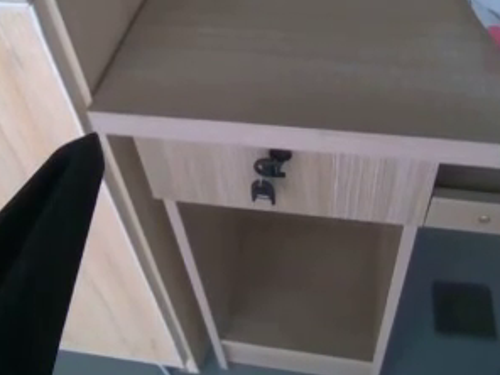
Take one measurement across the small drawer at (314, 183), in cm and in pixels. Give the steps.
Physical size: about 28.1 cm
Opposite edges: (146, 168), (429, 194)
Apparent size = sqrt((429 - 146)^2 + (194 - 168)^2) = 284 px
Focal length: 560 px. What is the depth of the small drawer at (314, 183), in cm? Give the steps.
Distance = focal length * physical size / apparent size = 560 * 28.1 / 284 = 55.4 cm
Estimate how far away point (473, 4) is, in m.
0.522
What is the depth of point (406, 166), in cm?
50.4
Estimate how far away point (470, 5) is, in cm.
56.7
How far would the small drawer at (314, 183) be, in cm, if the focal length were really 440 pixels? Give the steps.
Distance = focal length * physical size / apparent size = 440 * 28.1 / 284 = 43.5 cm
